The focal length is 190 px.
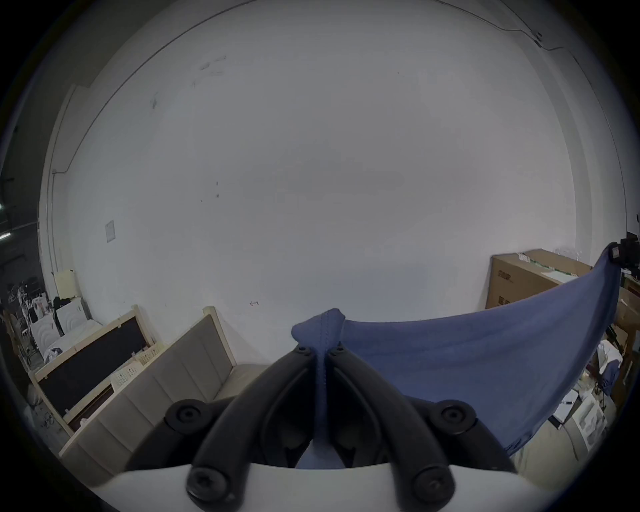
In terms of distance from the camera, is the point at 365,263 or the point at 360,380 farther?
the point at 365,263

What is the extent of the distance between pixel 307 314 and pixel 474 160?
3.677 ft

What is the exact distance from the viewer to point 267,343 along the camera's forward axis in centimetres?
93.8

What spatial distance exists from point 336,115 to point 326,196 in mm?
376

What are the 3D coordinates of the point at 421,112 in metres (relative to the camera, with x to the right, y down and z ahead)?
(0.463, -0.661, 0.616)

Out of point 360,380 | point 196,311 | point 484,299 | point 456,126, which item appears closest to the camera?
point 360,380

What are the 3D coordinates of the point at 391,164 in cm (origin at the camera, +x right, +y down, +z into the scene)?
(29.6, -38.5, 69.7)

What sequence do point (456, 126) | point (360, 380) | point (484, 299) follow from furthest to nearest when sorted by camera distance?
point (484, 299) > point (456, 126) > point (360, 380)

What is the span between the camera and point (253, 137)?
2.366 ft

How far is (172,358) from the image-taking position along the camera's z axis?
54.2 cm

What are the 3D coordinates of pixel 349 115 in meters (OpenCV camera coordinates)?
(0.124, -0.609, 0.664)

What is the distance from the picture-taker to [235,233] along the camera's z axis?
32.45 inches

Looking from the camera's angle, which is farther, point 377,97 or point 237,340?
point 237,340

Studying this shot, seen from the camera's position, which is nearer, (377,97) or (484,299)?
(377,97)

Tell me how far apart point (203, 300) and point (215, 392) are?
0.51 metres

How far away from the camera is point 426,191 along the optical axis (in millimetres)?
704

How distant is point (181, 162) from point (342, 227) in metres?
0.93

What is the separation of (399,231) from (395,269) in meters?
0.17

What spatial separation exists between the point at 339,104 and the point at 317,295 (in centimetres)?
87.2

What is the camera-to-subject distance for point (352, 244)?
30.94 inches

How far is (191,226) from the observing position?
838mm

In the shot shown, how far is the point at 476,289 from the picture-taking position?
77.1cm

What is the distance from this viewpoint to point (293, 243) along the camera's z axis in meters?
0.81
